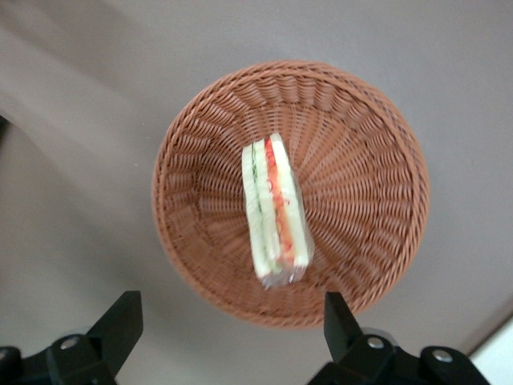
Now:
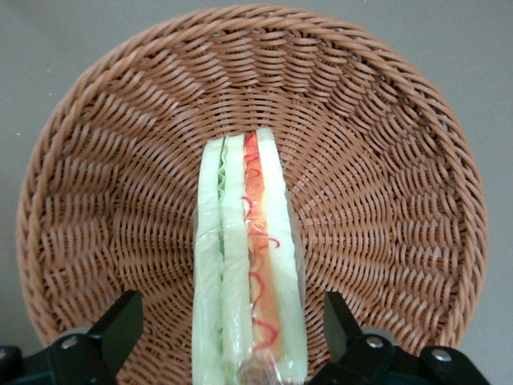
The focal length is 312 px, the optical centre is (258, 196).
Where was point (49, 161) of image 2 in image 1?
[162, 179]
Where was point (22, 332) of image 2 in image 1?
[163, 275]
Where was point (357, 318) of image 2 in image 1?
[360, 238]
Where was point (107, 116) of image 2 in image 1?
[184, 147]
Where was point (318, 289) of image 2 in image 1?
[331, 225]
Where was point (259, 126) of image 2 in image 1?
[273, 130]
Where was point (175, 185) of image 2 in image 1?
[230, 176]
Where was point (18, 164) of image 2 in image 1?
[139, 181]
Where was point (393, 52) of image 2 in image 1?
[343, 72]
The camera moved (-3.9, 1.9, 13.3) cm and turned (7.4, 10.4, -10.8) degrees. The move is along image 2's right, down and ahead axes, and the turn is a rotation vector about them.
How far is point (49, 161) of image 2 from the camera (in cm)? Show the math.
Match in image 1: (162, 179)
Lens distortion: small
Without the rotation = (162, 179) rotated by (-7.4, -10.4, 10.8) degrees = (98, 195)
Disparity in x = 98 - 49 = 49 px
Pixels from centre = 98 - 258 = -160 px
Depth = (focal length × move right - pixels from centre × move ahead) / disparity = (312 × (-3.9) - (-160) × 13.3) / 49 = (-1216.8 - (-2128)) / 49 = 911.2 / 49 = 18.6 cm
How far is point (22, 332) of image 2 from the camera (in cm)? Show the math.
Match in image 1: (163, 275)
Lens distortion: small
Without the rotation = (163, 275) rotated by (-7.4, -10.4, 10.8) degrees = (72, 300)
Disparity in x = 72 - 22 = 50 px
Pixels from centre = 72 - 258 = -186 px
Depth = (focal length × move right - pixels from centre × move ahead) / disparity = (312 × (-3.9) - (-186) × 13.3) / 50 = (-1216.8 - (-2473.8)) / 50 = 1257 / 50 = 25.1 cm
